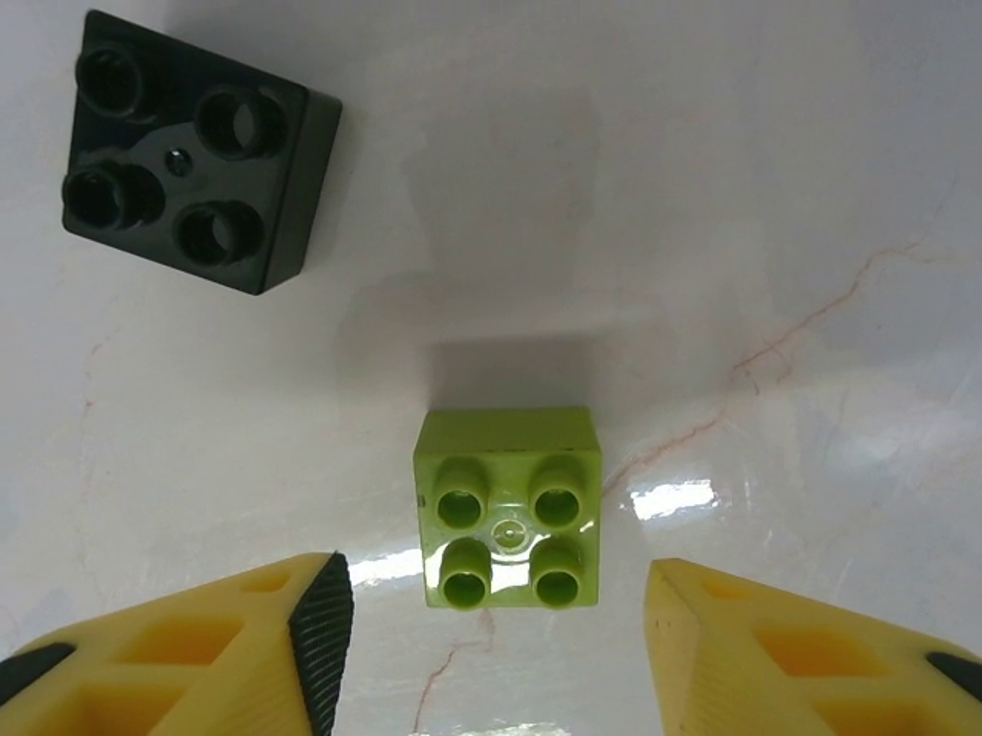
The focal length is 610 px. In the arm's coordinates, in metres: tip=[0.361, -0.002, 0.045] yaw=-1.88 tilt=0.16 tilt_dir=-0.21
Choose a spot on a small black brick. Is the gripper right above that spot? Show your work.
Small black brick: at (194, 152)
Where the gripper would land: (497, 544)
Offset right in the picture ≈ -0.044 m
Offset up in the picture ≈ 0.065 m
Picture right, in the arm's axes = (cos(yaw), sin(yaw)) = (cos(-1.88), sin(-1.88)) = (-0.304, -0.953)
Picture up, in the arm's axes = (-sin(yaw), cos(yaw)) = (0.953, -0.304)
Move = offset right · picture right + offset up · picture up = -0.044 · (-0.304, -0.953) + 0.065 · (0.953, -0.304) = (0.075, 0.022) m
New position = tip + move = (0.361, -0.002) + (0.075, 0.022) = (0.436, 0.020) m
Distance to move = √(0.075² + 0.022²) = 0.078 m
Lined up (within 0.02 m)? 0.078 ≥ 0.02, so no
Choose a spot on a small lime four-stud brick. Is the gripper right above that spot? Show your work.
Small lime four-stud brick: at (507, 512)
Where the gripper would land: (497, 544)
Offset right in the picture ≈ 0.001 m
Offset up in the picture ≈ 0.007 m
Picture right, in the arm's axes = (cos(yaw), sin(yaw)) = (cos(-1.88), sin(-1.88)) = (-0.304, -0.953)
Picture up, in the arm's axes = (-sin(yaw), cos(yaw)) = (0.953, -0.304)
Move = offset right · picture right + offset up · picture up = 0.001 · (-0.304, -0.953) + 0.007 · (0.953, -0.304) = (0.006, -0.003) m
New position = tip + move = (0.361, -0.002) + (0.006, -0.003) = (0.367, -0.005) m
Distance to move = √(0.006² + (-0.003)²) = 0.007 m
Lined up (within 0.02 m)? 0.007 < 0.02, so yes
